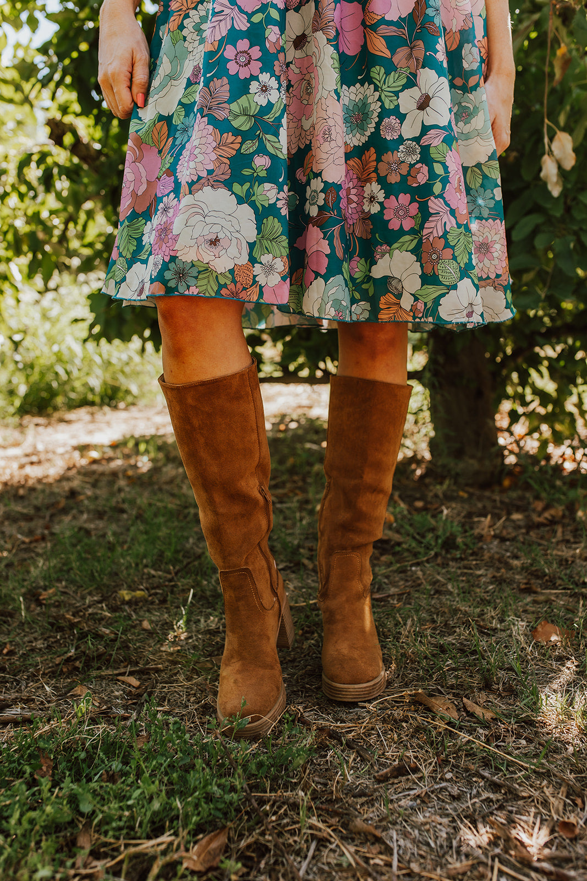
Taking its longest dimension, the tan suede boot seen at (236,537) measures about 17 in.
